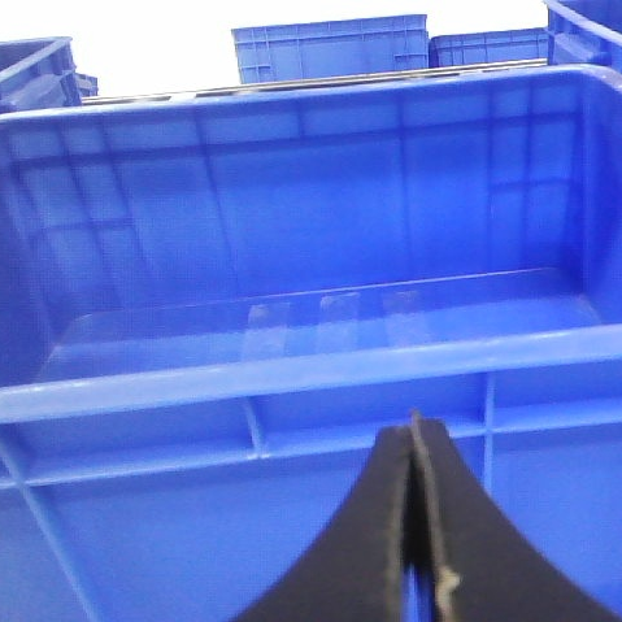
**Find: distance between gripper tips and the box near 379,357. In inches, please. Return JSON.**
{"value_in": 2.6}

